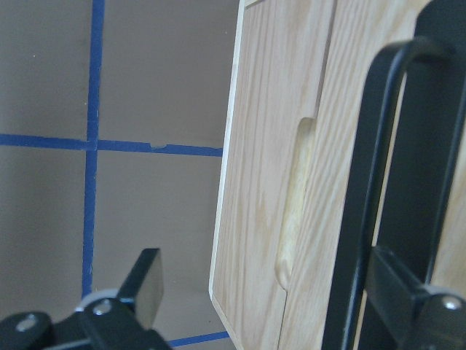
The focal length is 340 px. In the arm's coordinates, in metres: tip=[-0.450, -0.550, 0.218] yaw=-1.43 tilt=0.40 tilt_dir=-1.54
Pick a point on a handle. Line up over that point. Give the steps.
Handle: pixel (390, 63)
Where the gripper would land: (173, 164)
Gap right in the picture: about 0.036 m
Gap up in the picture: about 0.084 m
Picture right, in the arm's axes = (cos(yaw), sin(yaw)) = (cos(-1.43), sin(-1.43)) = (0.140, -0.990)
Picture up, in the arm's axes = (-sin(yaw), cos(yaw)) = (0.990, 0.140)
Move = gap right * picture right + gap up * picture up = 0.036 * (0.140, -0.990) + 0.084 * (0.990, 0.140) = (0.088, -0.024) m
Target = tip + move = (-0.450, -0.550) + (0.088, -0.024) = (-0.362, -0.574) m
Length of the move = sqrt(0.088^2 + (-0.024)^2) = 0.091 m
Lined up before moving (within 0.02 m)? 0.091 >= 0.02, so no
